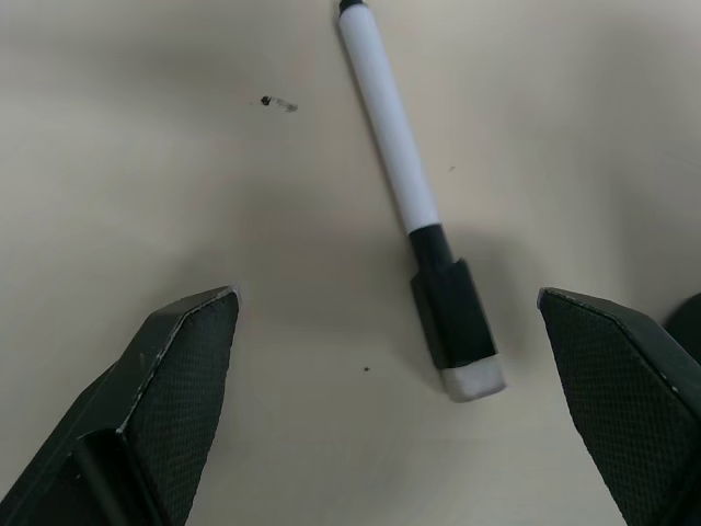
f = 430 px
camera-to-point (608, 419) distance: 7 centimeters.
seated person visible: Nope.
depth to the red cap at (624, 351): Can't see any red cap.
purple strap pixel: Not in view.
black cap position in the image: (452, 312)
